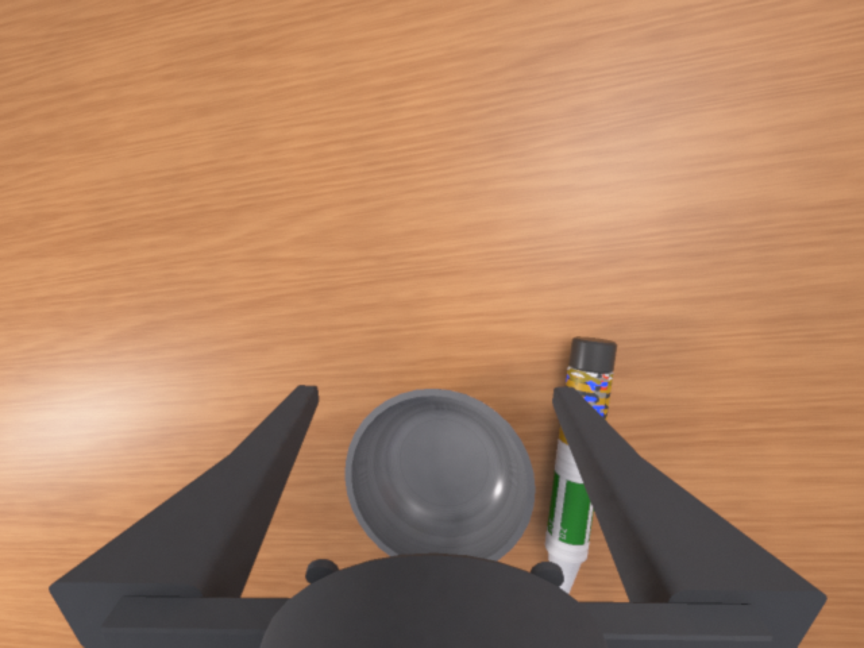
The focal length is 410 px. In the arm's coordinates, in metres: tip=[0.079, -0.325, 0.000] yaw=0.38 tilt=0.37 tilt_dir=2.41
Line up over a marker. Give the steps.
Marker: pixel (567, 481)
Where the gripper would land: (453, 368)
Error right in the picture ~ 0.051 m
Error up in the picture ~ -0.043 m
Picture right, in the arm's axes = (cos(yaw), sin(yaw)) = (cos(0.38), sin(0.38)) = (0.929, 0.371)
Picture up, in the arm's axes = (-sin(yaw), cos(yaw)) = (-0.371, 0.929)
Move = error right * picture right + error up * picture up = 0.051 * (0.929, 0.371) + (-0.043) * (-0.371, 0.929) = (0.063, -0.021) m
Target = tip + move = (0.079, -0.325) + (0.063, -0.021) = (0.142, -0.346) m
Distance to move = sqrt(0.063**2 + (-0.021)**2) = 0.066 m
Lined up to begin with (within 0.02 m)? 0.066 >= 0.02, so no
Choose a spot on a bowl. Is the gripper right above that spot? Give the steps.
Bowl: pixel (439, 477)
Where the gripper would land: (453, 368)
Error right in the picture ~ -0.006 m
Error up in the picture ~ -0.052 m
Picture right, in the arm's axes = (cos(yaw), sin(yaw)) = (cos(0.38), sin(0.38)) = (0.929, 0.371)
Picture up, in the arm's axes = (-sin(yaw), cos(yaw)) = (-0.371, 0.929)
Move = error right * picture right + error up * picture up = -0.006 * (0.929, 0.371) + (-0.052) * (-0.371, 0.929) = (0.014, -0.051) m
Target = tip + move = (0.079, -0.325) + (0.014, -0.051) = (0.093, -0.376) m
Distance to move = sqrt(0.014**2 + (-0.051)**2) = 0.053 m
Lined up (within 0.02 m)? 0.053 >= 0.02, so no
